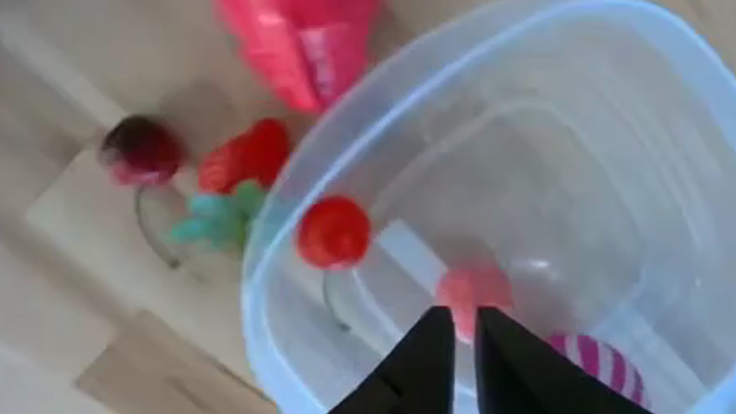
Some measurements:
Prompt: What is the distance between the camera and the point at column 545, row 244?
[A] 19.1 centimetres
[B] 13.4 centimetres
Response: [A] 19.1 centimetres

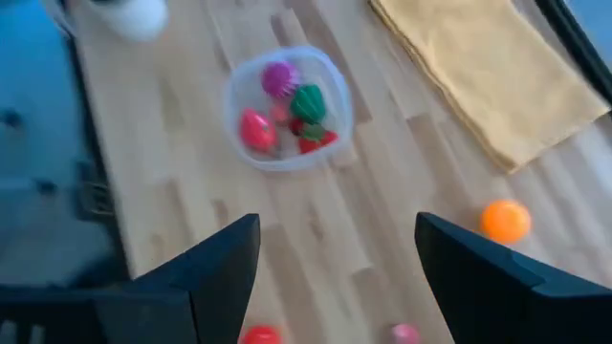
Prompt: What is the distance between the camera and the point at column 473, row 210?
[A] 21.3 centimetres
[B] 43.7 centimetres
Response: [B] 43.7 centimetres

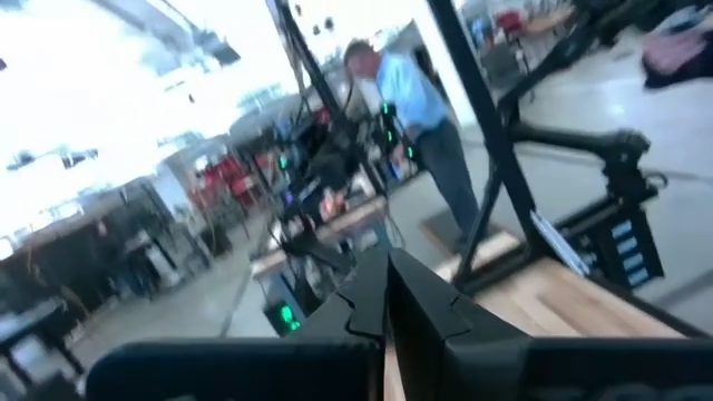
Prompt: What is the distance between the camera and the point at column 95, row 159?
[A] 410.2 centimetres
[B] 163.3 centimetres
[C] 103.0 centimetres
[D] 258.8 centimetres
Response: [A] 410.2 centimetres

